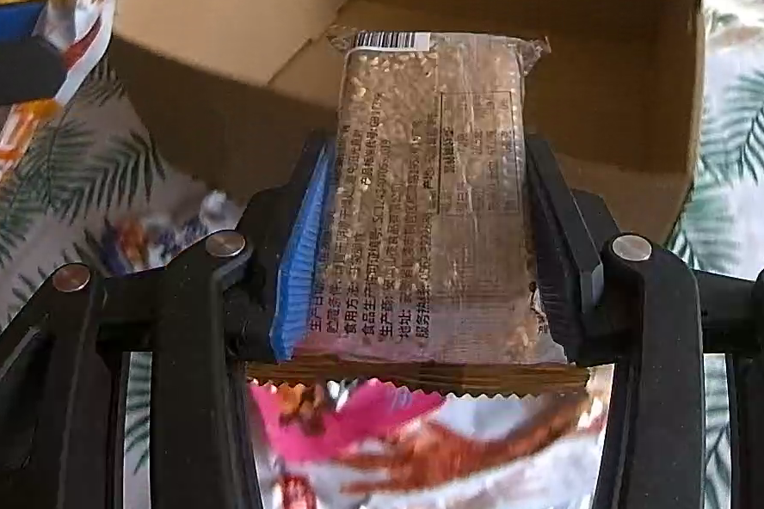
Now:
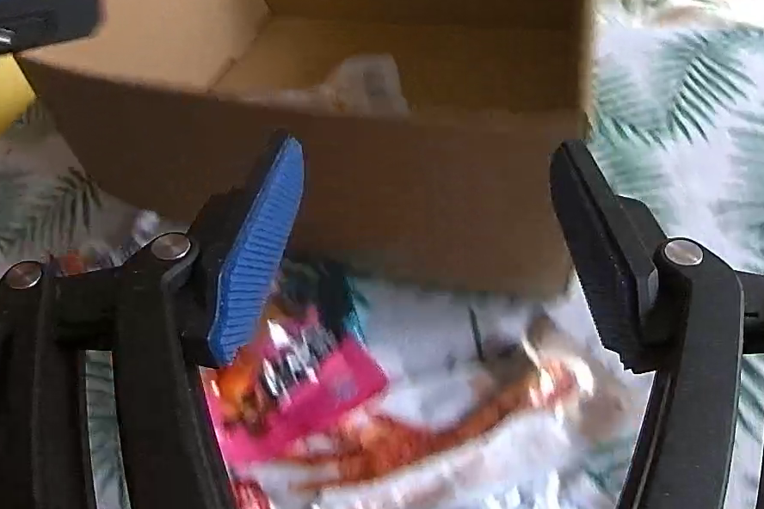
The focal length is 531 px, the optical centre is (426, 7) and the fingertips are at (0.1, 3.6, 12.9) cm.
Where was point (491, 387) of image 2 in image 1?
[544, 408]
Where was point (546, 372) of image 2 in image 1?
[597, 398]
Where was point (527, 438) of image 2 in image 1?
[569, 459]
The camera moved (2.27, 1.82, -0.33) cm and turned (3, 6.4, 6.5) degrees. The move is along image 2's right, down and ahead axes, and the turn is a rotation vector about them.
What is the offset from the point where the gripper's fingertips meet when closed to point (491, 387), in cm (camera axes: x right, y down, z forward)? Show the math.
Match in image 1: (544, 408)
Lens distortion: too large to triangulate
Estimated depth ≈ 17.0 cm
Right of the camera ≈ 2.6 cm
Down from the camera ≈ 15.1 cm
From the fingertips = (right, down, depth) − fingertips = (2.6, 15.1, 17.0) − (0.1, 3.6, 12.9) = (2.5, 11.5, 4.1) cm
Between the fingers? no
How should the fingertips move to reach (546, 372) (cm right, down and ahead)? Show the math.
Match in image 1: (597, 398)
Lens distortion: too large to triangulate
Estimated depth ≈ 16.8 cm
Right of the camera ≈ 4.7 cm
Down from the camera ≈ 14.3 cm
From the fingertips = (right, down, depth) − fingertips = (4.7, 14.3, 16.8) − (0.1, 3.6, 12.9) = (4.6, 10.7, 3.9) cm
Between the fingers? no
